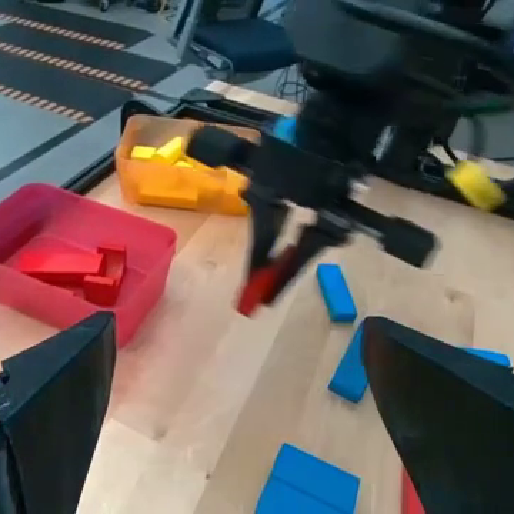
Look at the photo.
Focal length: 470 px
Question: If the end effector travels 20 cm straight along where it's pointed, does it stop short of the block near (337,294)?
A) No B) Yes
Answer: B) Yes

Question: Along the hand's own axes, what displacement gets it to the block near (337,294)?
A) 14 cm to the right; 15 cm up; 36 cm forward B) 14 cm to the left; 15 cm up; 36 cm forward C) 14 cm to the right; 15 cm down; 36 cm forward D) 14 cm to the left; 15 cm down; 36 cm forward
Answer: C) 14 cm to the right; 15 cm down; 36 cm forward

